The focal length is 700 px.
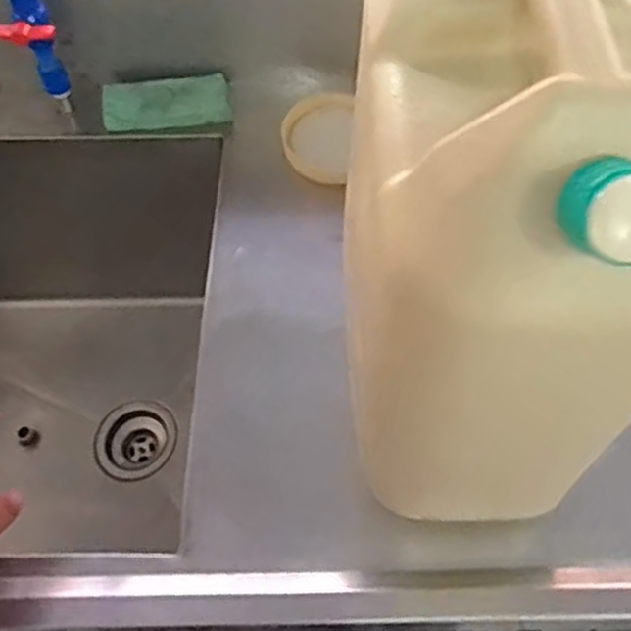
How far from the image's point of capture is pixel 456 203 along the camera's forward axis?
0.957 feet

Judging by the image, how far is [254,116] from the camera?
2.804 feet

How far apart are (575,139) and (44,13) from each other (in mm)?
645

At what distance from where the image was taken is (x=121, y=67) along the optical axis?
87.2 cm

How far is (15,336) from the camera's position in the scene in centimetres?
111.1

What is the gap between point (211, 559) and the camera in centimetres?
61.7

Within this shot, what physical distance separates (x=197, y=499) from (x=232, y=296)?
7.68 inches

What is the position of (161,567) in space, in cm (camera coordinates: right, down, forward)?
(-12.2, 19.2, 60.8)

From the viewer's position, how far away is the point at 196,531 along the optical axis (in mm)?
626

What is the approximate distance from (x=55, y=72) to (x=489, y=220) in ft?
2.189

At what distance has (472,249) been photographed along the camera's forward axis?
29.5 cm

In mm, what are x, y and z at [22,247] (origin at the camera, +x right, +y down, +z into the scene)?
(-468, -119, 1131)

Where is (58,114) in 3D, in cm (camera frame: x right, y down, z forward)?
(-31.6, -25.3, 84.1)

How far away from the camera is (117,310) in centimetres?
113.5

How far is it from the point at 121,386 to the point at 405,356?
86.7cm

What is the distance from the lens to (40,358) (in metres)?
1.128
